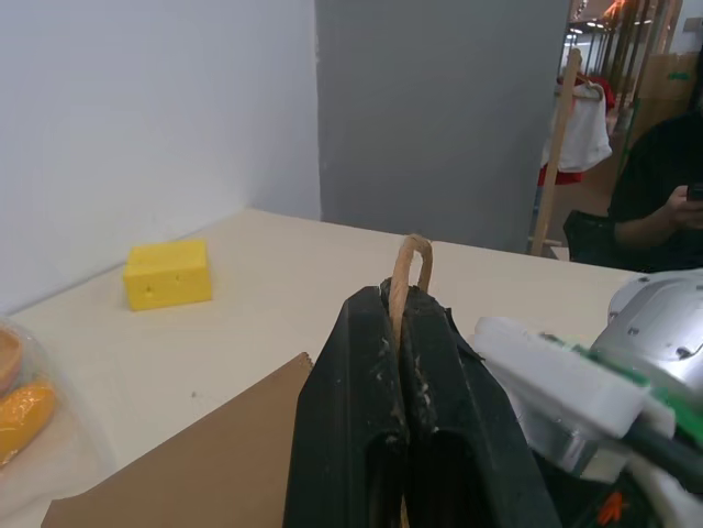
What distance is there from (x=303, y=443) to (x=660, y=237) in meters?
1.05

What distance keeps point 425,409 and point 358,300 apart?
2.7 centimetres

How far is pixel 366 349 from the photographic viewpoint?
0.223 ft

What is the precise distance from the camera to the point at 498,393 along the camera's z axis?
0.06 m

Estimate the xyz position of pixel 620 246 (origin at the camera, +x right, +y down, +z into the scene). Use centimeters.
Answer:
(57.8, -4.0, 92.8)

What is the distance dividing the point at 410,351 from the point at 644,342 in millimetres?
129

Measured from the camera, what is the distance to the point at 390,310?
0.258ft

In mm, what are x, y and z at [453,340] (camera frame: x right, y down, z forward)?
(17, 12, 71)

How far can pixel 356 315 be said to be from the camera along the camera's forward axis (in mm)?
76

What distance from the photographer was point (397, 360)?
68mm

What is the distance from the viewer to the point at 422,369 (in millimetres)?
64

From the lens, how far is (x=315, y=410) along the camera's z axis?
6.2cm

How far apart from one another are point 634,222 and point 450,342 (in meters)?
1.03

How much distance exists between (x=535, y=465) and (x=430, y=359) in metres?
0.02

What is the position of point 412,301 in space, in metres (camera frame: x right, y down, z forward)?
(0.011, 0.007, 0.081)

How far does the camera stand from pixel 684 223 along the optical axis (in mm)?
856

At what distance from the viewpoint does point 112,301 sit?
565mm
